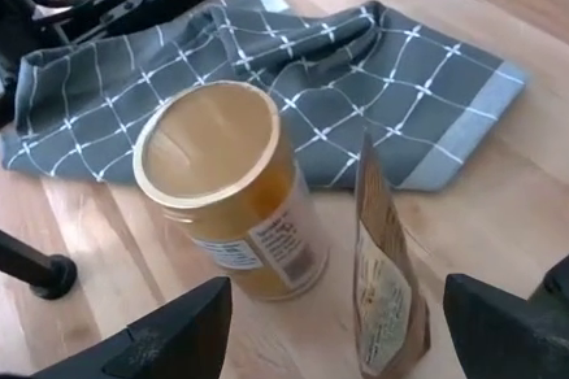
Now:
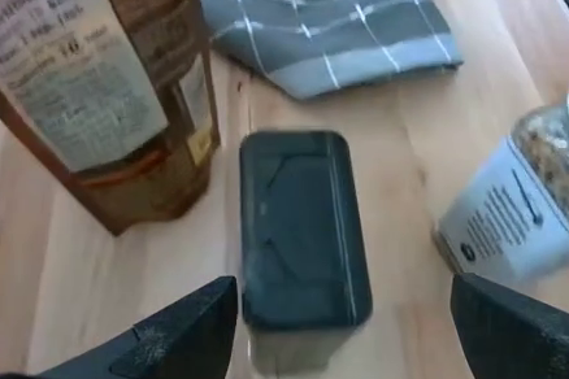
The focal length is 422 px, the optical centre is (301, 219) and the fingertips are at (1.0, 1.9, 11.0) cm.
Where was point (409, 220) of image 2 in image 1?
out of view
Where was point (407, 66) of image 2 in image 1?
[500, 111]
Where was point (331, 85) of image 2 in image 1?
[457, 164]
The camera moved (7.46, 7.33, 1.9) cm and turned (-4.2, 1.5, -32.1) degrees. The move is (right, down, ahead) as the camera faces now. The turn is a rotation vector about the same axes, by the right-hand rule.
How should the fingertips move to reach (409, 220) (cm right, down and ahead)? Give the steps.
Match in image 1: out of view, so can't triangulate
Depth by eye ~ 20.7 cm
Right of the camera = (x - centre x) * depth / focal length = (409 - 301) * 20.7 / 422 = 5.3 cm
Down from the camera = (y - centre y) * depth / focal length = (220 - 219) * 20.7 / 422 = 0.0 cm
From the fingertips = (right, down, depth) - fingertips = (5.3, 0.0, 20.7) - (1.0, 1.9, 11.0) = (4.3, -1.9, 9.7) cm
If I closed now, would that point be between the fingertips? no
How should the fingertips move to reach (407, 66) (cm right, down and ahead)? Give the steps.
Match in image 1: (500, 111)
Lens distortion: small
Without the rotation = (500, 111) rotated by (4.2, -1.5, 32.1) degrees = (524, 201)
Parallax in y = 201 - 66 = 135 px
Pixels from centre = 201 - 219 = -18 px
Depth = (focal length * move down - pixels from centre * move ahead) / parallax = (422 * 7.33 - (-18) * 1.9) / 135 = (3093.26 - (-34.2)) / 135 = 3127.46 / 135 = 23.2 cm
Right of the camera = (x - centre x) * depth / focal length = (407 - 301) * 23.2 / 422 = 5.8 cm
Down from the camera = (y - centre y) * depth / focal length = (66 - 219) * 23.2 / 422 = -8.4 cm
From the fingertips = (right, down, depth) - fingertips = (5.8, -8.4, 23.2) - (1.0, 1.9, 11.0) = (4.8, -10.3, 12.2) cm
If I closed now, would that point be between the fingertips? no
